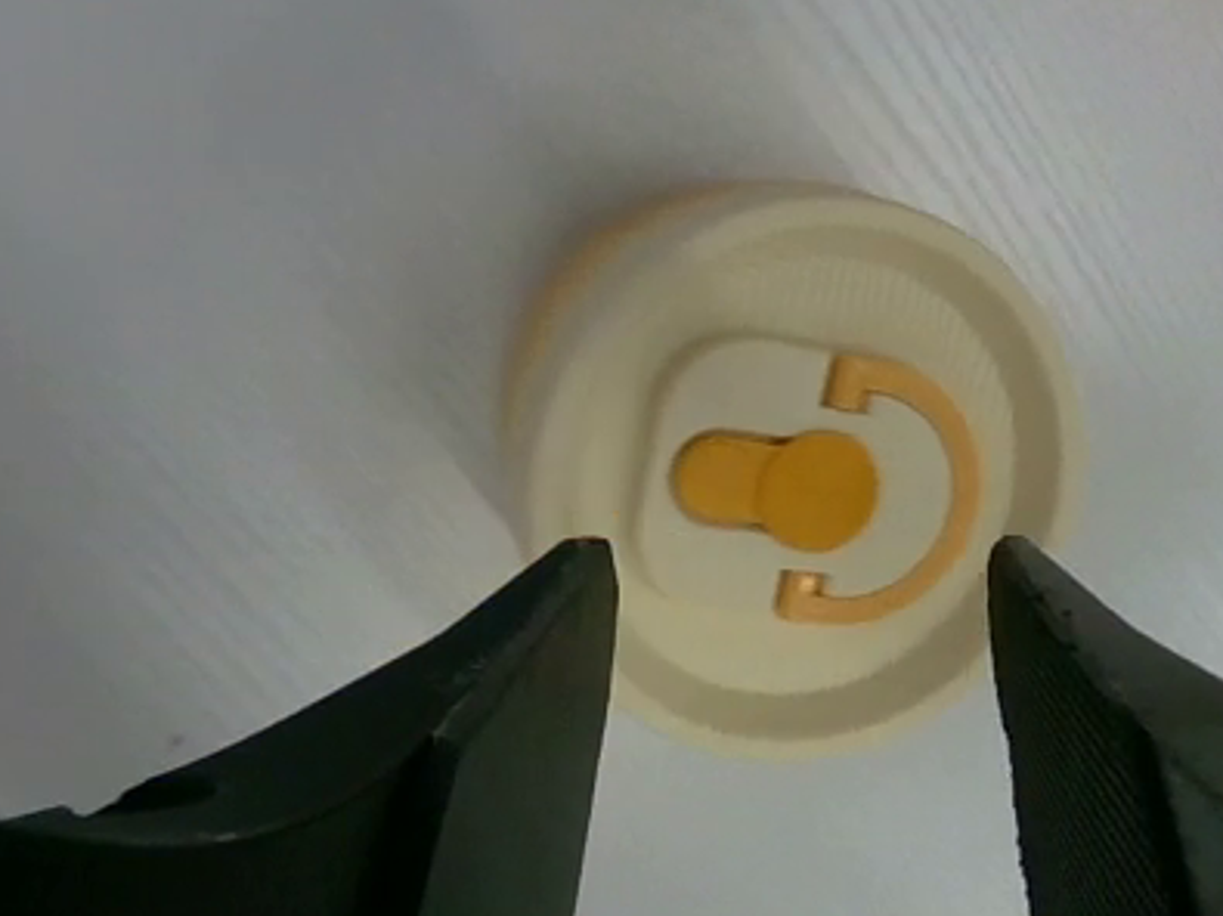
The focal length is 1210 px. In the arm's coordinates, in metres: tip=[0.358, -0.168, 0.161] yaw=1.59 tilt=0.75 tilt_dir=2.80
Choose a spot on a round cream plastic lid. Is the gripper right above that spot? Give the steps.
Round cream plastic lid: at (800, 394)
Spot straight below the gripper: (664, 445)
Error right in the image ≈ 0.027 m
Error up in the image ≈ 0.008 m
Image right, in the arm's axes = (cos(yaw), sin(yaw)) = (cos(1.59), sin(1.59)) = (-0.019, 1.000)
Image up, in the arm's axes = (-sin(yaw), cos(yaw)) = (-1.000, -0.019)
Move = error right · image right + error up · image up = 0.027 · (-0.019, 1.000) + 0.008 · (-1.000, -0.019) = (-0.009, 0.027) m
New position = tip + move = (0.358, -0.168) + (-0.009, 0.027) = (0.349, -0.141) m
Distance to move = √((-0.009)² + 0.027²) = 0.028 m
Lined up (within 0.02 m)? 0.028 ≥ 0.02, so no
